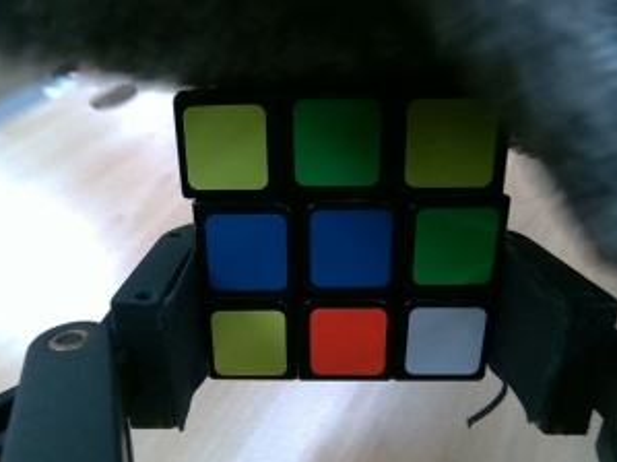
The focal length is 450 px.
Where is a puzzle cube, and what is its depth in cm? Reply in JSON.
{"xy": [347, 242], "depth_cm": 8.4}
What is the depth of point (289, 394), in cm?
18.5
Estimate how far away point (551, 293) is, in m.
0.070
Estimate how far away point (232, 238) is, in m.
0.086
